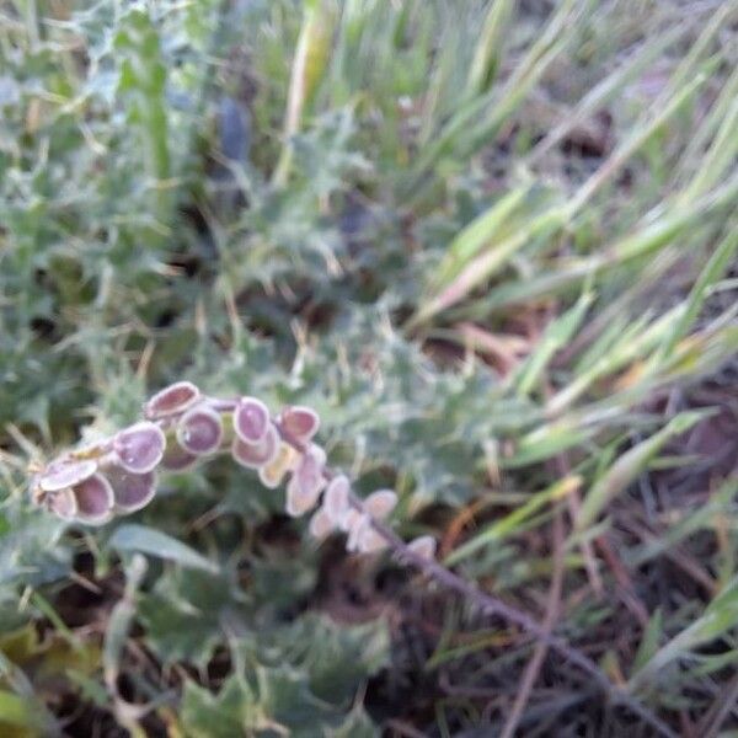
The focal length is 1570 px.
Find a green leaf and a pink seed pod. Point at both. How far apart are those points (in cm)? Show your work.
Green leaf: at (159, 546), depth ~ 15.0 cm
Pink seed pod: at (65, 474), depth ~ 12.6 cm
Difference in the image plane ~ 1.0 cm
Depth difference = 15.0 - 12.6 = 2.4 cm
Straight-line distance = sqrt(difference in the image plane**2 + depth difference**2) = sqrt(1.0**2 + 2.4**2) = 2.6 cm
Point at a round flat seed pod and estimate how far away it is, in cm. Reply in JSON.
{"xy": [140, 447], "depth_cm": 12.7}
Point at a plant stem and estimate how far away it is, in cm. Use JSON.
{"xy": [499, 607], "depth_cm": 15.2}
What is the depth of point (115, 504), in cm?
12.9
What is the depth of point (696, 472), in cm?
19.3
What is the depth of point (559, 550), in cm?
17.6
